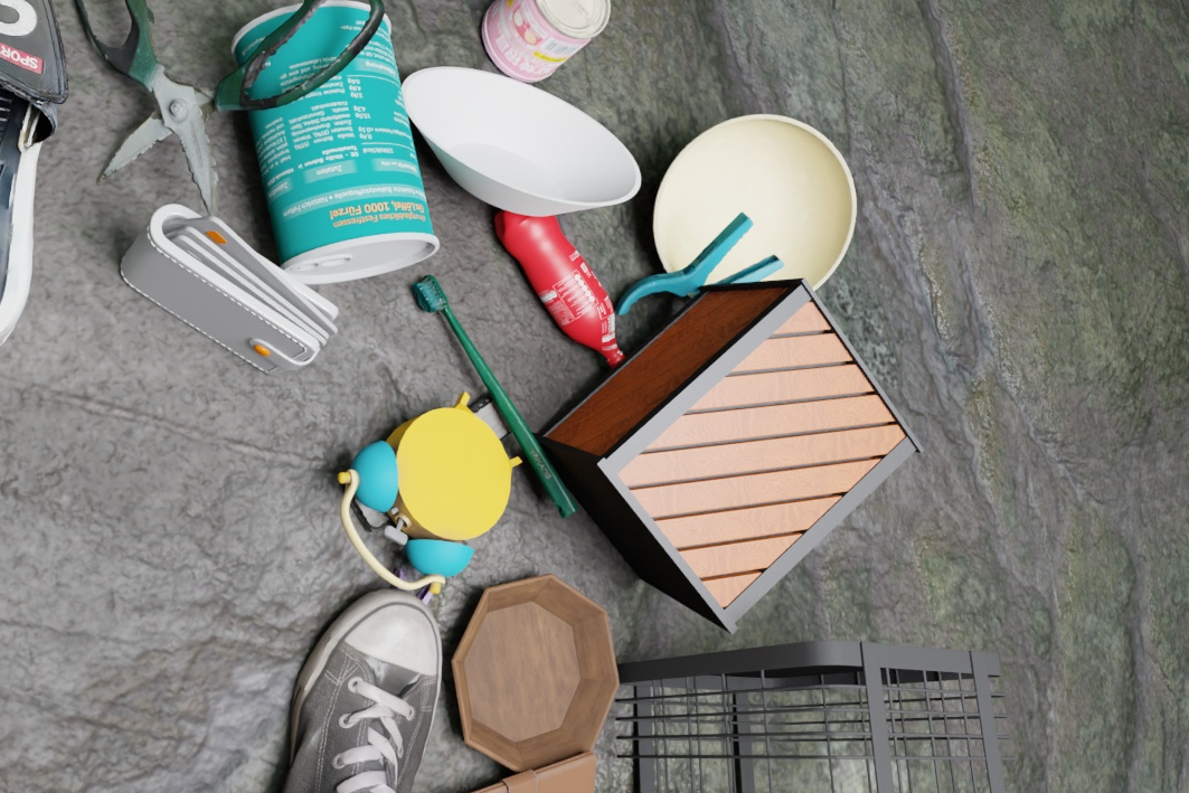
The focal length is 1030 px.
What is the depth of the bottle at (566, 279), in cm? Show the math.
Edge pixels: (509, 212), (614, 366)
Real span ≈ 13.5 cm
Span in pixels = sqrt((614 - 509)^2 + (366 - 212)^2) = 186 px
Depth = focal length * real span / span in pixels = 1030 * 13.5 / 186 = 74.8 cm
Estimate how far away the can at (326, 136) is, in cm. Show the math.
Edge pixels: (292, 5), (355, 280)
Real span ≈ 17.4 cm
Span in pixels = sqrt((355 - 292)^2 + (280 - 5)^2) = 282 px
Depth = focal length * real span / span in pixels = 1030 * 17.4 / 282 = 63.6 cm
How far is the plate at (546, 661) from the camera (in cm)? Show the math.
Edge pixels: (534, 576), (534, 768)
Real span ≈ 12.9 cm
Span in pixels = 768 - 576 = 192 px
Depth = focal length * real span / span in pixels = 1030 * 12.9 / 192 = 69.2 cm
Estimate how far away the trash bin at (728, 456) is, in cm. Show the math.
Edge pixels: (617, 550), (849, 343)
Real span ≈ 20.9 cm
Span in pixels = sqrt((849 - 617)^2 + (550 - 343)^2) = 311 px
Depth = focal length * real span / span in pixels = 1030 * 20.9 / 311 = 69.2 cm
